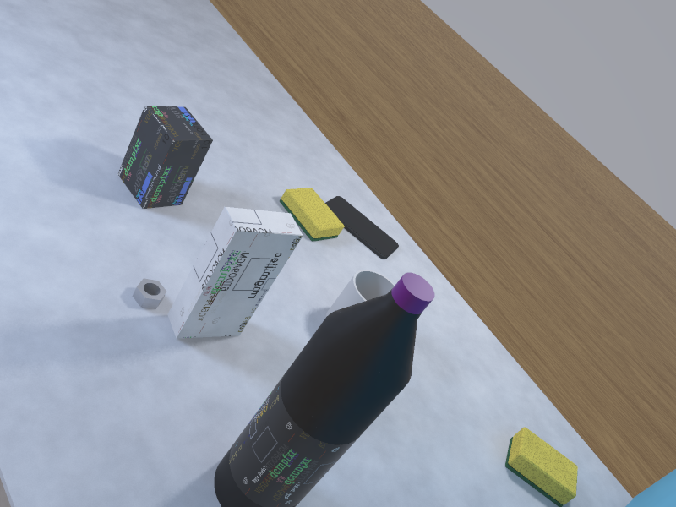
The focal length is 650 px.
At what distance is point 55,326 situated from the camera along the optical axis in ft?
2.269

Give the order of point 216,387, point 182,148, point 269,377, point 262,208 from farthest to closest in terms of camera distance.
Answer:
point 262,208, point 182,148, point 269,377, point 216,387

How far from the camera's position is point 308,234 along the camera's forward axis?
1.055 meters

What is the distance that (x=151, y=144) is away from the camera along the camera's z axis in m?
0.867

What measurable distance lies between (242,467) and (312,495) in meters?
0.126

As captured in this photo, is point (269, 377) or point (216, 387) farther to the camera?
point (269, 377)

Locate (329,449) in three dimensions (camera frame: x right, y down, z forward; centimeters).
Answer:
(-0.8, 17.0, 56.2)

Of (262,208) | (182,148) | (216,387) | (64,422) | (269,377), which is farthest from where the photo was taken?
(262,208)

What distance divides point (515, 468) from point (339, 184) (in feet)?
1.986

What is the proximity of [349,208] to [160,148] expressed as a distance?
1.361 feet

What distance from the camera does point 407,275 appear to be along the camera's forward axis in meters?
0.509

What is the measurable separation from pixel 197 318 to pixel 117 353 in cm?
9.6

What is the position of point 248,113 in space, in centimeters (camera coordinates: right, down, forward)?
(-17.6, -27.3, 126.5)

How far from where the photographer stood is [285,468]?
0.579m

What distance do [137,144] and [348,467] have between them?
508 mm

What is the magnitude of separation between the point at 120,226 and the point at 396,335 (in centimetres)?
49.1

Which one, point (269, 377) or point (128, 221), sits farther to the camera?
point (128, 221)

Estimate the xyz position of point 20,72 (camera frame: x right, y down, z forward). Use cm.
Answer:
(-48.5, -27.7, 99.1)

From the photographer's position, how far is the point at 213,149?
43.61 inches

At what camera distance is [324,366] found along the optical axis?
0.521 m

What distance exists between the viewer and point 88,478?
0.592 meters

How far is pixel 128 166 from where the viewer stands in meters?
0.908

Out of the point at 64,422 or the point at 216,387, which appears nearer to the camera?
the point at 64,422
